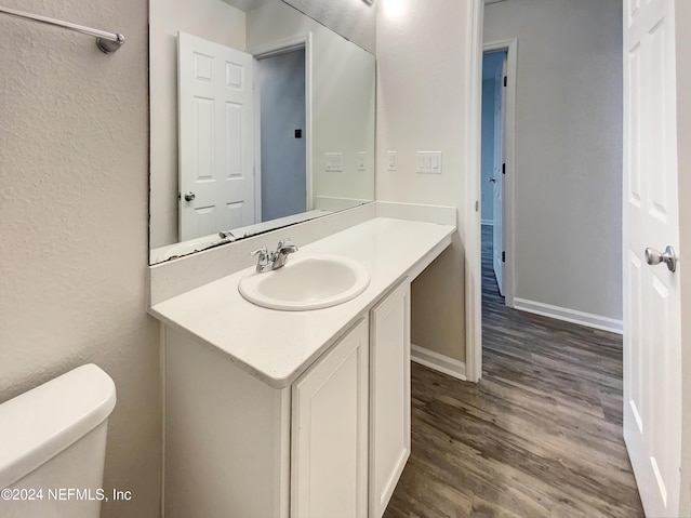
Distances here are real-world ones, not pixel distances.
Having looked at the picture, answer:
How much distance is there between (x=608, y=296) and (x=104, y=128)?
3.03 metres

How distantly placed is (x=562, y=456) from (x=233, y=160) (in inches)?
66.6

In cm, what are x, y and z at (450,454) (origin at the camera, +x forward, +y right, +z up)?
(149, 42, -78)

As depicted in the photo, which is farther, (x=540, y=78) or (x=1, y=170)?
(x=540, y=78)

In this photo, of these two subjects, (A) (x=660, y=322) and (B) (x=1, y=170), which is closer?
(B) (x=1, y=170)

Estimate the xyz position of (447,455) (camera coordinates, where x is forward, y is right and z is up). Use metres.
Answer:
(1.48, 0.40, -0.78)

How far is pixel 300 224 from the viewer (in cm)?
157

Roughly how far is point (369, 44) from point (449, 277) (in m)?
1.36

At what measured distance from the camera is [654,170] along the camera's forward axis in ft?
3.56

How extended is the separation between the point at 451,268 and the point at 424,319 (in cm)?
35

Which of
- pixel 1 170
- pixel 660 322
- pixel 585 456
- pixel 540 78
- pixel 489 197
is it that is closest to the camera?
pixel 1 170

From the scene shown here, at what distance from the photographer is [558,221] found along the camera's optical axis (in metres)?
2.76

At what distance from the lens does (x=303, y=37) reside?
1634mm

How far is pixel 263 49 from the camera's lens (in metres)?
1.40

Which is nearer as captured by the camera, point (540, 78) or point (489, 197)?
point (540, 78)

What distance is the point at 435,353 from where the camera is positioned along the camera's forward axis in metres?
2.15

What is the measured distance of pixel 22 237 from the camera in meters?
0.73

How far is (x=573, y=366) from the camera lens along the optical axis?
2.16m

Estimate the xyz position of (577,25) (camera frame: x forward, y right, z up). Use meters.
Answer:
(2.52, 1.57, 1.58)

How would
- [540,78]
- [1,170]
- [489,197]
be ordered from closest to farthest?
[1,170] → [540,78] → [489,197]

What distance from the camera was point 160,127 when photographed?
3.31ft

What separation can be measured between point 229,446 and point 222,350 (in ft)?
0.80

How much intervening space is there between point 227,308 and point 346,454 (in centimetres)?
48
